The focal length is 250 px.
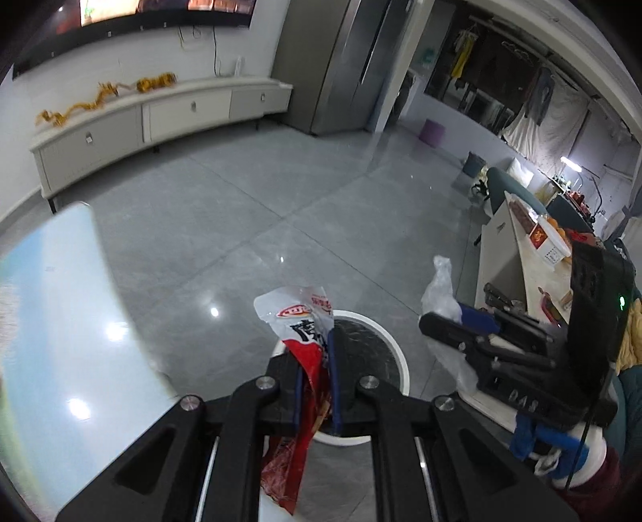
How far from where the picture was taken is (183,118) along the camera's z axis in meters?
1.06

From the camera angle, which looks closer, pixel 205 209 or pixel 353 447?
pixel 353 447

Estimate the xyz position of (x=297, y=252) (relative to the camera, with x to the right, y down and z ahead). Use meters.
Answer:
(-0.073, -0.066, 0.899)

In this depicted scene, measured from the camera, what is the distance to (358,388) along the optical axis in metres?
0.07

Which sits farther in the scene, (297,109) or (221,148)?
(297,109)

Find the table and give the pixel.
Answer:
(60, 321)

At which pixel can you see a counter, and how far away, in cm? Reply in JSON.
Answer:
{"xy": [522, 261], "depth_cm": 54.8}

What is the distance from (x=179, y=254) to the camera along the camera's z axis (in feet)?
2.49

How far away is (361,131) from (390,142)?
0.33 meters

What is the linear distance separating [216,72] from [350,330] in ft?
6.01

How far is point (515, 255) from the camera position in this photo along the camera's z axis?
699 millimetres

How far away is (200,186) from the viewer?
101.9 centimetres

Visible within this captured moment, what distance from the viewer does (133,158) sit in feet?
3.43

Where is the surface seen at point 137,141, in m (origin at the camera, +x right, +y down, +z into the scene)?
(-0.955, -0.687, 0.913)

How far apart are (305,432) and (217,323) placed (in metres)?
0.64

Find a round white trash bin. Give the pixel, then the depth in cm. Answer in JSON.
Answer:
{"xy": [397, 361], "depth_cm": 42.1}

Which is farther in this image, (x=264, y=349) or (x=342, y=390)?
(x=264, y=349)

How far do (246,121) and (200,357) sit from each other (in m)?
1.84

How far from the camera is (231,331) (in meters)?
0.64

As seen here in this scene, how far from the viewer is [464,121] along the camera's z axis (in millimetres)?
2677
